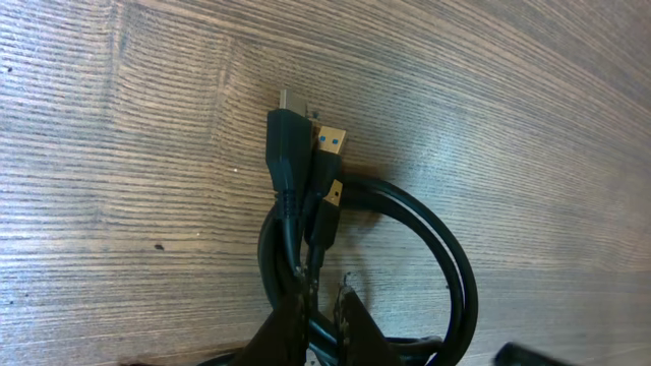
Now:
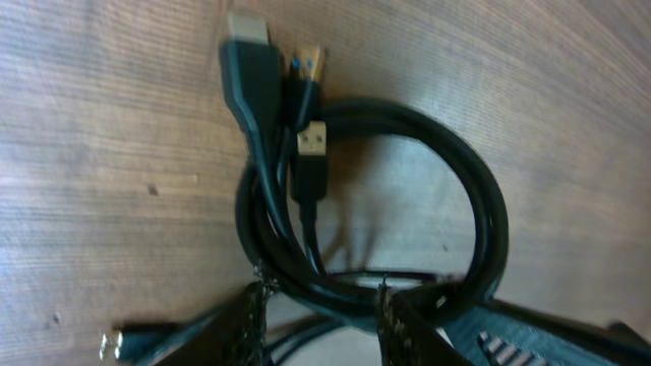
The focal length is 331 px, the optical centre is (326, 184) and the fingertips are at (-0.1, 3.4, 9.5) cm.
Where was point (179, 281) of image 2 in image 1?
[184, 330]
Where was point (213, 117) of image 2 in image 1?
[213, 180]
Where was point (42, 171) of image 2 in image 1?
[60, 233]
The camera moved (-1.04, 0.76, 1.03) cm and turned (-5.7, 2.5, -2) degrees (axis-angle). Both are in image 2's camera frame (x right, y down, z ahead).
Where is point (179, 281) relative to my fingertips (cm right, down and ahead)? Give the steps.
Same point in image 1: (184, 330)
Lens distortion: small, but the parallax is too slight for a reliable depth
Estimated depth ~ 14.9 cm
Right of the camera = (x - centre x) * depth / focal length = (179 - 326) * 14.9 / 331 = -6.6 cm
Down from the camera = (y - centre y) * depth / focal length = (281 - 184) * 14.9 / 331 = 4.4 cm
From the fingertips = (right, down, depth) - fingertips = (-6.6, 4.4, 14.9) - (-0.1, 3.4, 9.5) = (-6.5, 1.0, 5.4) cm
Between the fingers? no
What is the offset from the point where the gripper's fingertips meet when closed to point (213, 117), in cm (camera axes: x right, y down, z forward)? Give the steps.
Same point in image 1: (213, 180)
Lens distortion: small
Without the rotation = (213, 180) rotated by (5.7, -2.5, 2) degrees = (197, 142)
Disparity in y = 142 - 117 = 25 px
Pixels from centre = 142 - 184 = -42 px
Depth = (focal length * move down - pixels from centre * move ahead) / disparity = (331 * 0.76 - (-42) * 1.03) / 25 = (251.56 - (-43.26)) / 25 = 294.82 / 25 = 11.8 cm
Right of the camera = (x - centre x) * depth / focal length = (213 - 326) * 11.8 / 331 = -4.0 cm
Down from the camera = (y - centre y) * depth / focal length = (117 - 184) * 11.8 / 331 = -2.4 cm
From the fingertips = (right, down, depth) - fingertips = (-4.0, -2.4, 11.8) - (-0.1, 3.4, 9.5) = (-3.9, -5.8, 2.3) cm
Between the fingers? no
